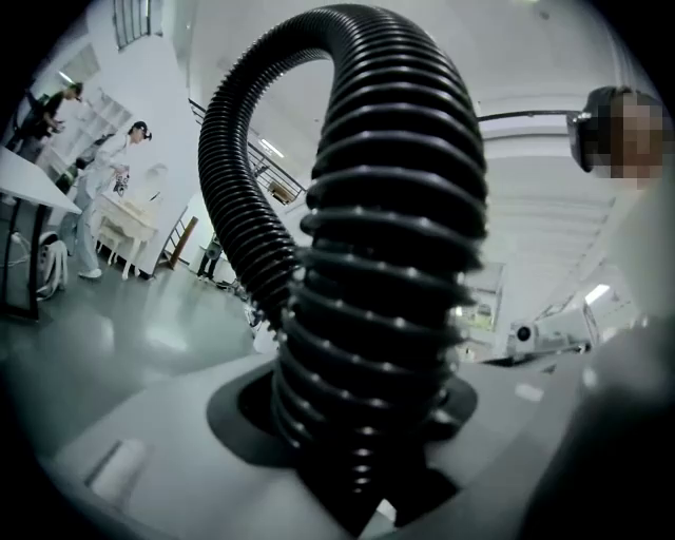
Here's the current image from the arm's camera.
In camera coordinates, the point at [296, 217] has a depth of 3.71 meters.
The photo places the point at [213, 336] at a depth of 1.54 meters.
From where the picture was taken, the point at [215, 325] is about 1.83 meters away.
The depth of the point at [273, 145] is 5.87 meters.
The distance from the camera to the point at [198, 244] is 3.64 meters.
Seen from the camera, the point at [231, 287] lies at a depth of 4.55 meters.
